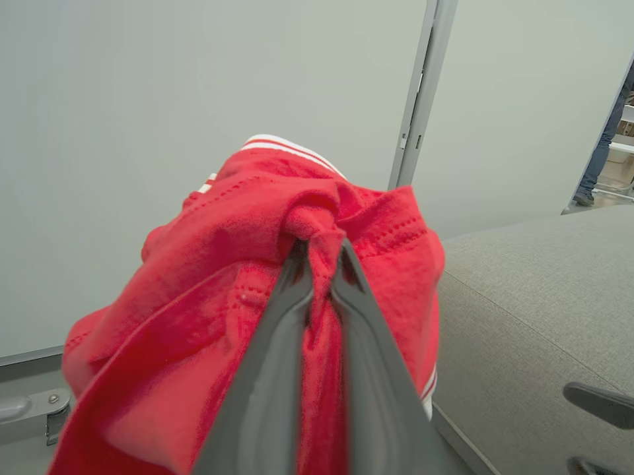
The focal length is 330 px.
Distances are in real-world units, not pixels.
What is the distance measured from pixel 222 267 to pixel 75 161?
1.763ft

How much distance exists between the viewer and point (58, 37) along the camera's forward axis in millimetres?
398

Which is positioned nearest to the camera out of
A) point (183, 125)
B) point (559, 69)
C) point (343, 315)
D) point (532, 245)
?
point (343, 315)

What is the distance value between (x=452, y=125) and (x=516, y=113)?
255 mm

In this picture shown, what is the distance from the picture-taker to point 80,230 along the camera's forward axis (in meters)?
0.526

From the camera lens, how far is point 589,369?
383mm

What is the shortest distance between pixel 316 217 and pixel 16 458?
2.370 feet

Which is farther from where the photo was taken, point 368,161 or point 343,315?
point 368,161

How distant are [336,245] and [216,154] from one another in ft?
1.802

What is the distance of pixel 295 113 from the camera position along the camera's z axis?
24.29 inches

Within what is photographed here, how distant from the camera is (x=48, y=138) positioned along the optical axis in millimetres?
448

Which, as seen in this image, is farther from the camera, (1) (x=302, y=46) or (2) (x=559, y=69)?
(2) (x=559, y=69)

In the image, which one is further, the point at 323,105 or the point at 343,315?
the point at 323,105

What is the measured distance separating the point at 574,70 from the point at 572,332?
0.961 m

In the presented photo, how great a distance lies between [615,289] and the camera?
0.480 m

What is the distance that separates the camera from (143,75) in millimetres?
468

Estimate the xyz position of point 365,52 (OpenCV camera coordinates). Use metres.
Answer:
(0.098, -0.372, 0.628)

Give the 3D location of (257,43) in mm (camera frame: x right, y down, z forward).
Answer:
(-99, -328, 524)

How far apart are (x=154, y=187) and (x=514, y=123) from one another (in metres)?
0.993

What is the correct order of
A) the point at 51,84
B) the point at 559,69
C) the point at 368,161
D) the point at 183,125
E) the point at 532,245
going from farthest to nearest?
1. the point at 559,69
2. the point at 368,161
3. the point at 532,245
4. the point at 183,125
5. the point at 51,84

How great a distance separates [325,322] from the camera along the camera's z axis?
76mm

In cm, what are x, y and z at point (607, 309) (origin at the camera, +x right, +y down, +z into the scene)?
(40.6, 10.1, 44.2)

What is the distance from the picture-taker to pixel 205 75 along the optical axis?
509 millimetres
